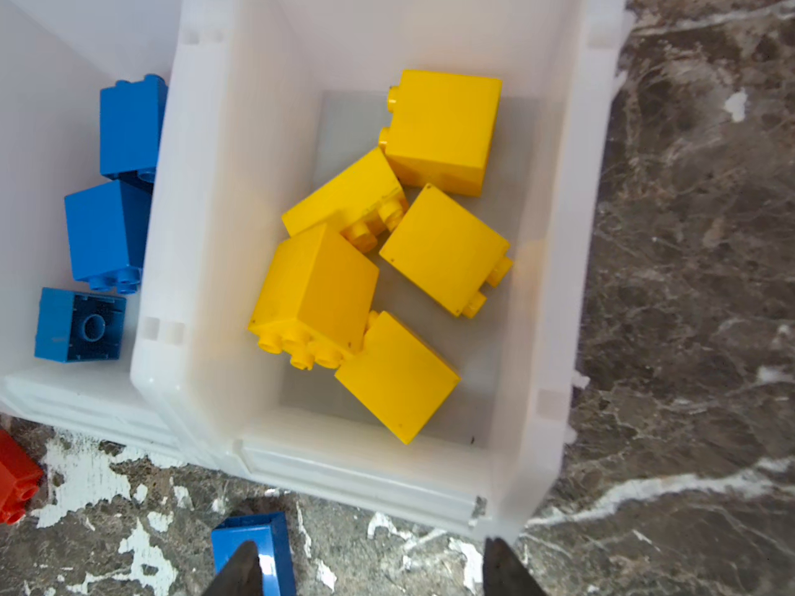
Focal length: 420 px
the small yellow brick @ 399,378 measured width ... 3.6cm
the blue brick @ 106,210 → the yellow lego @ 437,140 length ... 15.1cm
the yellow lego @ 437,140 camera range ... 15.8cm
